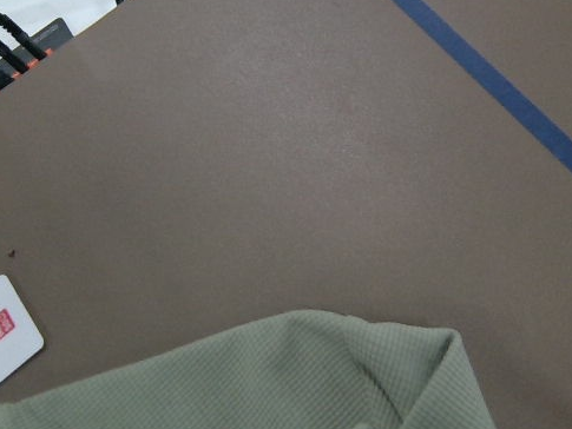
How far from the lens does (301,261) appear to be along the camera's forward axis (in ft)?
0.75

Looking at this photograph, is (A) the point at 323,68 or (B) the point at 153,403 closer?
(B) the point at 153,403

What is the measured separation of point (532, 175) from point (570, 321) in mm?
60

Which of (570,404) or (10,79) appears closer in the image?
(570,404)

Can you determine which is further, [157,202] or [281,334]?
[157,202]

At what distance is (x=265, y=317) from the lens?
22.5cm

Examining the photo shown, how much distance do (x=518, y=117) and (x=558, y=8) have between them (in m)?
0.06

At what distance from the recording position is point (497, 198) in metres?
0.22

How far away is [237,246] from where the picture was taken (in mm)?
236

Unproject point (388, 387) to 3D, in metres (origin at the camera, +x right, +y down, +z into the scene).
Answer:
(0.036, 0.061, 0.194)

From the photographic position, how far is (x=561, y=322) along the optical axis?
0.20 metres

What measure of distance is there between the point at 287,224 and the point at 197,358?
65 mm

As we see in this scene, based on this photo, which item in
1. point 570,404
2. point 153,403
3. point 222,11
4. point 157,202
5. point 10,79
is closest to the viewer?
point 570,404

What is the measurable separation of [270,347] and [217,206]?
6.7cm

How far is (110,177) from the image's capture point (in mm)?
258

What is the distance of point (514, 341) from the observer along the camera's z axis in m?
0.20

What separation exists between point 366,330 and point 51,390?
13.1cm

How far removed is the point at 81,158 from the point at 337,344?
5.91 inches

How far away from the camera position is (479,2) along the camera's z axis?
0.25 metres

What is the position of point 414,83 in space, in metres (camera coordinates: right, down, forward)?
(0.058, -0.059, 0.241)

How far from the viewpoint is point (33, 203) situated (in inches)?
10.29

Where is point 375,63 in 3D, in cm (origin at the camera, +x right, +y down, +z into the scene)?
(4.1, -7.0, 24.8)

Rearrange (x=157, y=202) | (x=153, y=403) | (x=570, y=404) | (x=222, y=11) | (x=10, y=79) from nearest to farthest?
(x=570, y=404) → (x=153, y=403) → (x=157, y=202) → (x=222, y=11) → (x=10, y=79)
